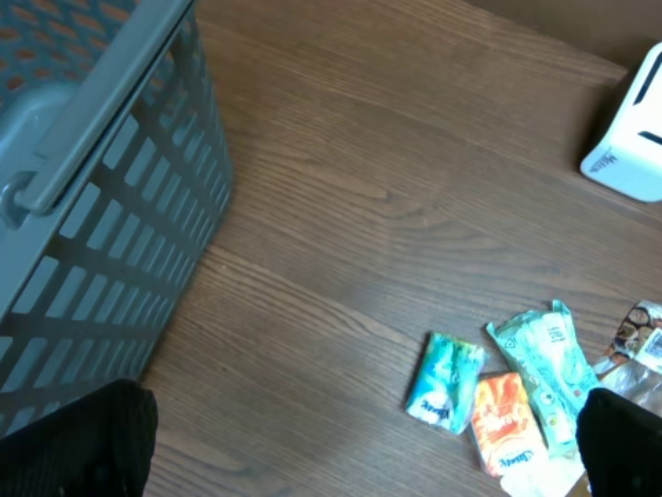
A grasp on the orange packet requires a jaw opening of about 5cm.
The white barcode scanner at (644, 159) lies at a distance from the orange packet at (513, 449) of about 29cm.
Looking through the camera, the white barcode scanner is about 41cm away.
